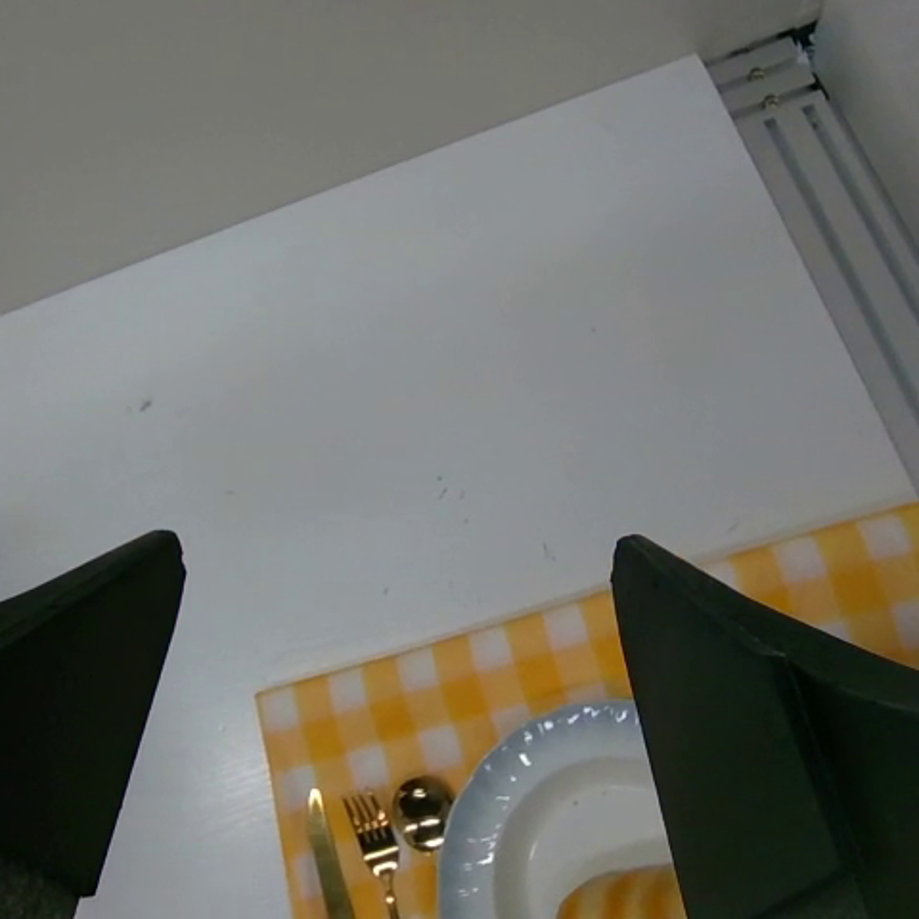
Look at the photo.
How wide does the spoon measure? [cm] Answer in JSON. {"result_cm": 3.6}
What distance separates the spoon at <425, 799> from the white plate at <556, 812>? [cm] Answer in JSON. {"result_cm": 8.0}
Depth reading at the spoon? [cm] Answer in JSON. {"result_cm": 46.8}
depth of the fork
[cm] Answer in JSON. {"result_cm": 48.1}
